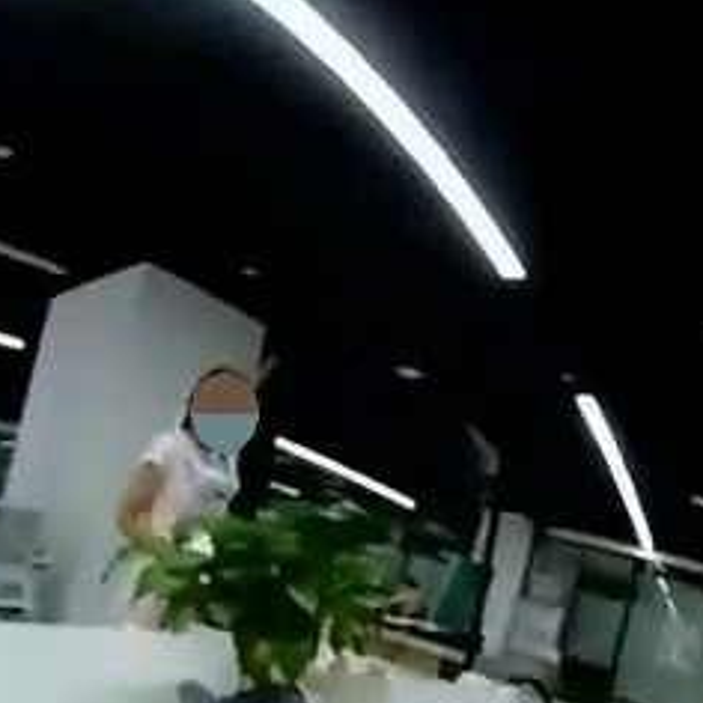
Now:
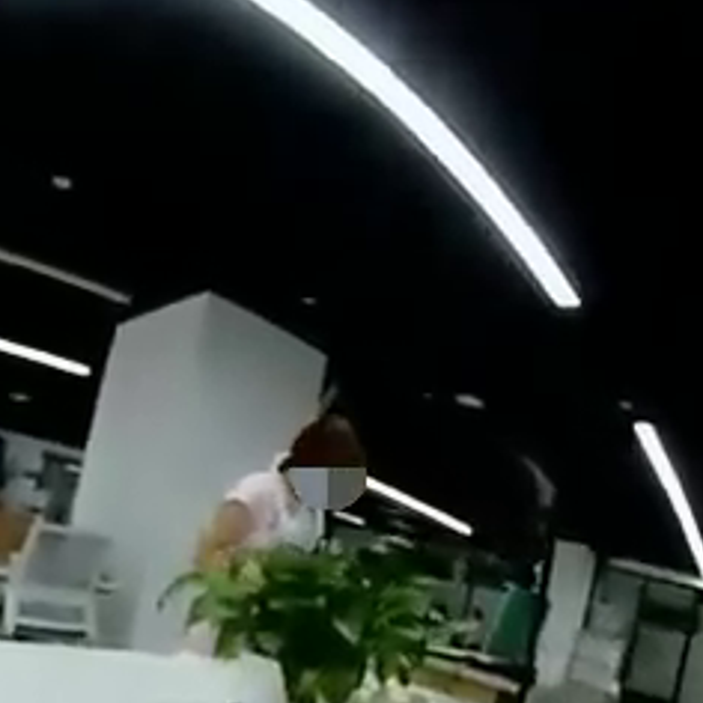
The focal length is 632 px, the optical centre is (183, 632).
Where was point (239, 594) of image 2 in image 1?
[188, 564]
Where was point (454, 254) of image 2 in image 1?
[398, 227]
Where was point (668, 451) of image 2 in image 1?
[610, 423]
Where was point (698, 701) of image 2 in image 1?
[638, 668]
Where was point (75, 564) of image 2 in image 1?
[12, 539]
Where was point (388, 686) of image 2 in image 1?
[344, 657]
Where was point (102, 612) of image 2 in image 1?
[40, 587]
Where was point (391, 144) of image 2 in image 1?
[340, 116]
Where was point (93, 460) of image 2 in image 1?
[27, 434]
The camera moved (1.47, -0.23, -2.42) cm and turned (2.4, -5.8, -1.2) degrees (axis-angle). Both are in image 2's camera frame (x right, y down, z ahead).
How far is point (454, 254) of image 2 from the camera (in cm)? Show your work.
Same point in image 1: (398, 227)
Lens distortion: too large to triangulate
Depth by eye ≈ 211.7 cm
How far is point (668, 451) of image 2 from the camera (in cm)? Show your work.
Same point in image 1: (610, 423)
Lens distortion: too large to triangulate
Depth by eye ≈ 283.3 cm
